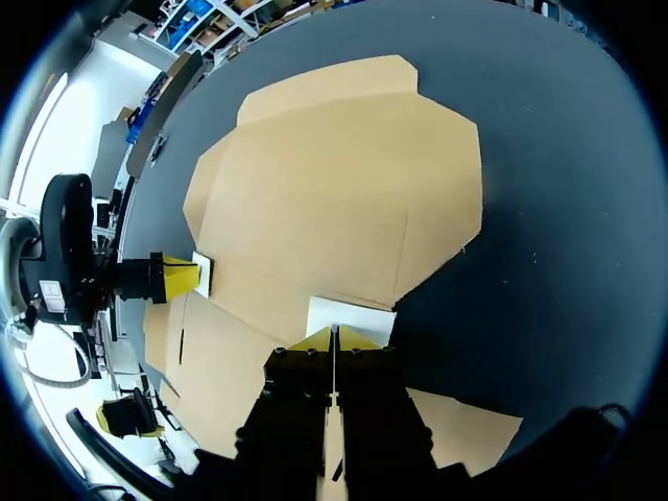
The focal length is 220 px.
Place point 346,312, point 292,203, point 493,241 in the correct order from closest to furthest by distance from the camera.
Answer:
point 493,241
point 346,312
point 292,203

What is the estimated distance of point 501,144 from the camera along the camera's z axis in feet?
0.289

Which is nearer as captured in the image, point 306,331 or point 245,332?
point 306,331

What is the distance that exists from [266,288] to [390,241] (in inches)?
3.31

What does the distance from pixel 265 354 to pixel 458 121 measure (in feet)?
0.627

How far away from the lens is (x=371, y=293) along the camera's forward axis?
0.107 meters

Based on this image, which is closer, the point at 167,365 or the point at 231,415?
the point at 231,415

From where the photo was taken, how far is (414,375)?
0.092 metres

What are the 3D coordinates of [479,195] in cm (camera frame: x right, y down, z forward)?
(7.1, -2.7, 9.0)

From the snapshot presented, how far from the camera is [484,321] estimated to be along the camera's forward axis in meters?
0.082

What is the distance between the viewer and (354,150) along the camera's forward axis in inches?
4.96

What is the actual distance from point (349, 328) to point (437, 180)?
8.8 cm

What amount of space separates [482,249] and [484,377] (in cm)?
6.3

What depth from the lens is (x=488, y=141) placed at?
0.301 feet

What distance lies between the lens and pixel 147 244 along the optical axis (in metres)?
0.282

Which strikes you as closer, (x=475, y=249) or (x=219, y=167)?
(x=475, y=249)

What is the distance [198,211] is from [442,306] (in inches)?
8.95

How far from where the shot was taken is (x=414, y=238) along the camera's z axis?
3.97 inches

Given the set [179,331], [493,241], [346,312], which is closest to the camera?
[493,241]

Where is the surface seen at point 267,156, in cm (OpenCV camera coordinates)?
(-5.6, -7.7, 16.1)

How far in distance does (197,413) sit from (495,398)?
28.1 centimetres

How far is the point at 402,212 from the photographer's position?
0.106 m

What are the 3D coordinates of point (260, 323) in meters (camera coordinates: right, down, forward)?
(-0.051, 0.049, 0.137)
